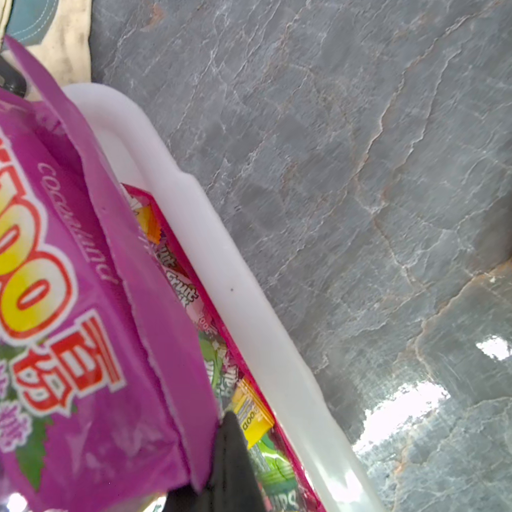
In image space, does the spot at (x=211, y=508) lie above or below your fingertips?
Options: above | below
below
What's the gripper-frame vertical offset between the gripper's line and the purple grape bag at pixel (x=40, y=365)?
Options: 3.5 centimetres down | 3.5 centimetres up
3.5 centimetres up
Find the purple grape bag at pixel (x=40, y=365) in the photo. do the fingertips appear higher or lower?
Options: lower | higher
lower
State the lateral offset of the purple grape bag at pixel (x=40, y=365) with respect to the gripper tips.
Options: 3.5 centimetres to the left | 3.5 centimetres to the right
3.5 centimetres to the left
